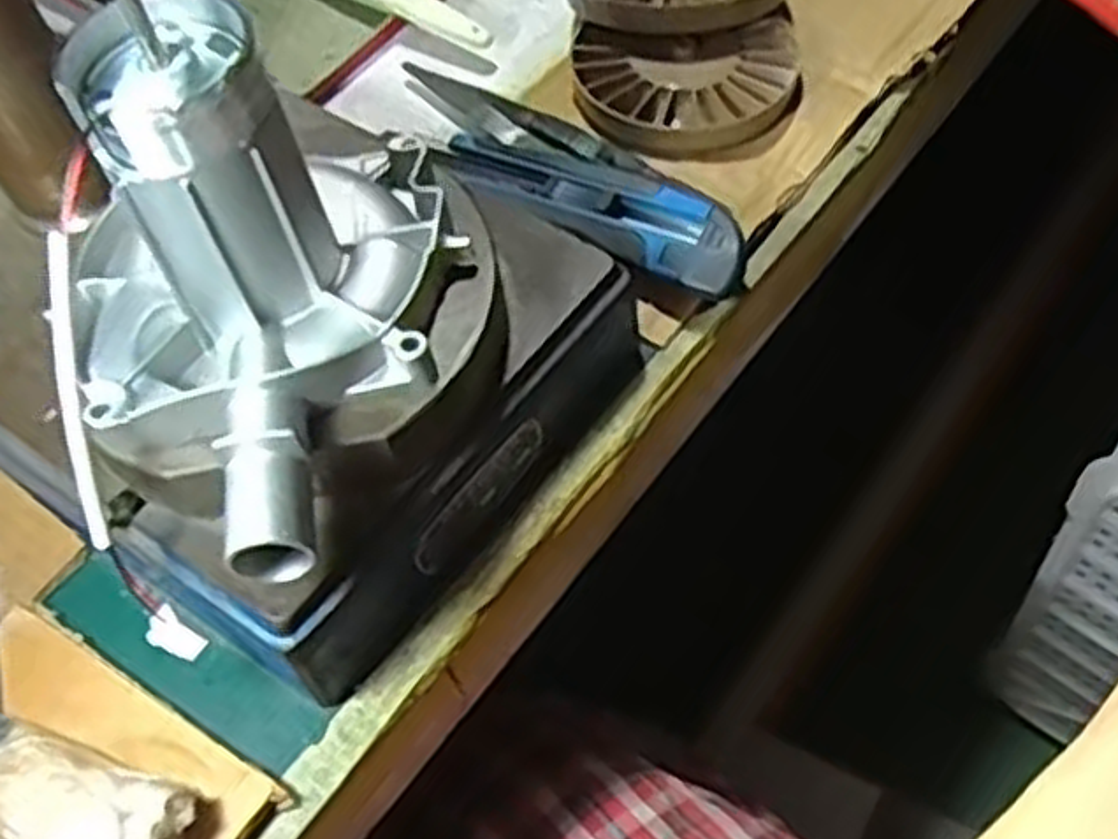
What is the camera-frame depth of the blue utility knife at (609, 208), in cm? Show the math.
Edge pixels: (453, 138), (744, 268)
Actual size parallel to the image plane ~ 12.9 cm
Size in pixels = sqrt((744 - 453)**2 + (268 - 138)**2) = 319 px
Focal length ~ 1140 px
Depth = focal length * actual size / size in pixels = 1140 * 12.9 / 319 = 46.1 cm
